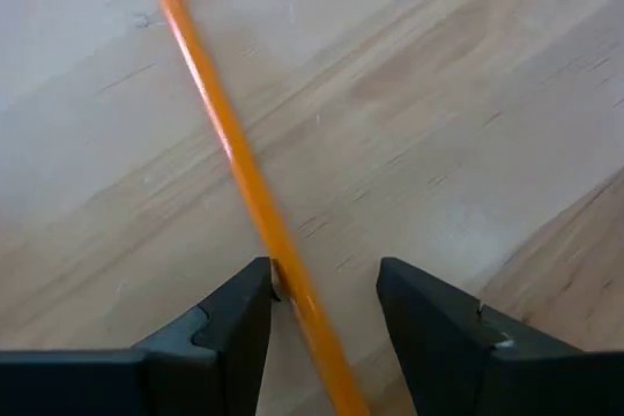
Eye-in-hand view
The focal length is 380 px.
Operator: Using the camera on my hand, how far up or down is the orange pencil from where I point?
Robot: Up 0.8 inches.
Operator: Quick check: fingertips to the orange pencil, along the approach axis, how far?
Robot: ~0.7 inches.
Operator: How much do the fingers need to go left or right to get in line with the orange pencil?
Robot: Left 0.9 inches.
